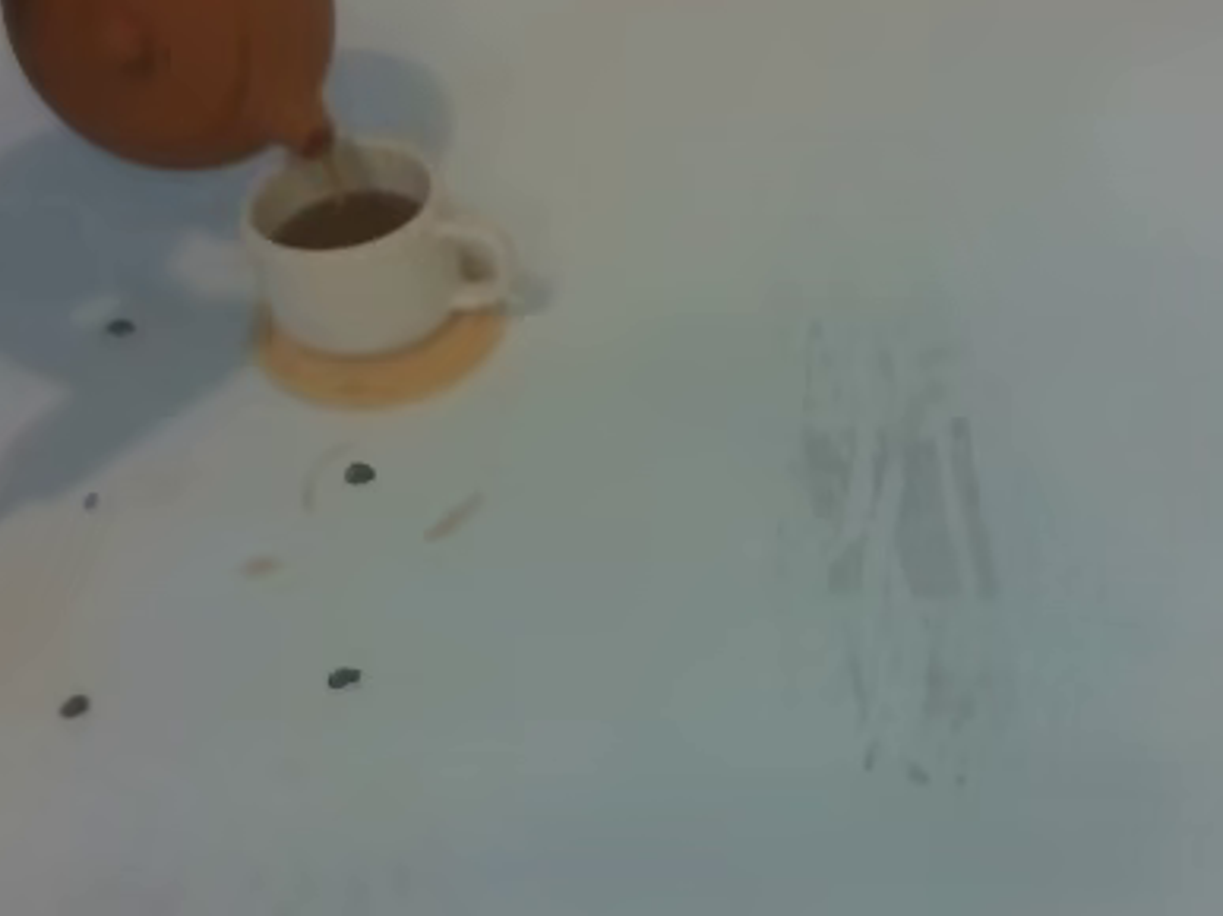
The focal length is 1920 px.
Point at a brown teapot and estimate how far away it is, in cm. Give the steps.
Pixel: (175, 30)
Opposite edges: (11, 39), (333, 39)
Span in pixels = 333 − 11 = 322 px
Real span ≈ 7.3 cm
Depth = focal length × real span ÷ span in pixels = 1920 × 7.3 ÷ 322 = 43.5 cm
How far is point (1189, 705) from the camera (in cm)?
45.1
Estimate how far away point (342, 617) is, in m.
0.488
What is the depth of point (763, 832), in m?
0.435
